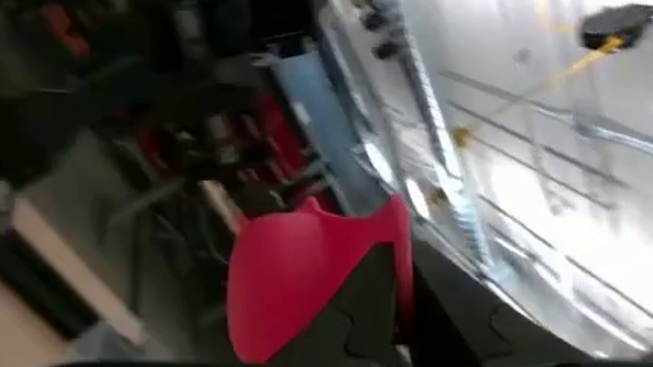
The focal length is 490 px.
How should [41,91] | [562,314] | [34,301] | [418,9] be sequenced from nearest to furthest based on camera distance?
1. [41,91]
2. [34,301]
3. [418,9]
4. [562,314]

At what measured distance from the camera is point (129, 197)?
11.722ft

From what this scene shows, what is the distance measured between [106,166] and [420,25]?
2.736 m

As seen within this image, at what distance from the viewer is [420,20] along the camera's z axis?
417.9 cm

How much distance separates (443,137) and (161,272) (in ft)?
8.786

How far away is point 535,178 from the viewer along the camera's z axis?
3.882m

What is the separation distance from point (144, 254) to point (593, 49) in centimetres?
302.1

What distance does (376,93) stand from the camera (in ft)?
16.550

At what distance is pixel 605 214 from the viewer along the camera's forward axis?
3397mm

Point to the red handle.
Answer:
[297,273]

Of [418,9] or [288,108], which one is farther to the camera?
[288,108]

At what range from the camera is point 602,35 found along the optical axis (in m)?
2.273

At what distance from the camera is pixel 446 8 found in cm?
383.2

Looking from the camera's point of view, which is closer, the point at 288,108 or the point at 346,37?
the point at 288,108

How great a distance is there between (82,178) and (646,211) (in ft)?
11.807

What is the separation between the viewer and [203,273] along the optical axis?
367.5 cm

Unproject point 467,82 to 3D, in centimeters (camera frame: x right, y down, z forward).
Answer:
(119.9, -85.5, 413.5)

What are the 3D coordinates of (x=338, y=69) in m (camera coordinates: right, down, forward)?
(0.127, -1.157, 4.981)
